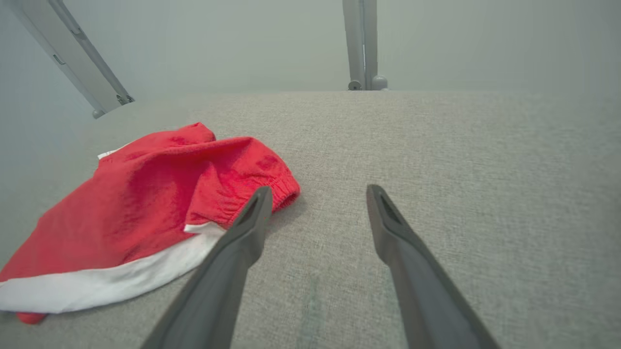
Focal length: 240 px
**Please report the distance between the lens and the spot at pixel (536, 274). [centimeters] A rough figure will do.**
I'd say 13 centimeters.

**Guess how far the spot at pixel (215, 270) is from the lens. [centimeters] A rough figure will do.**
It's roughly 7 centimeters from the lens.

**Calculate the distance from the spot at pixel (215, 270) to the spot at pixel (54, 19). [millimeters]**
1245 millimeters

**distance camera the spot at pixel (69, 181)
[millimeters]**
312 millimeters or so.

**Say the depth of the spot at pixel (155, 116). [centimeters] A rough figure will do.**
41 centimeters or so.

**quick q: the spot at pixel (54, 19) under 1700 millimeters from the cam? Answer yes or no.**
Yes.

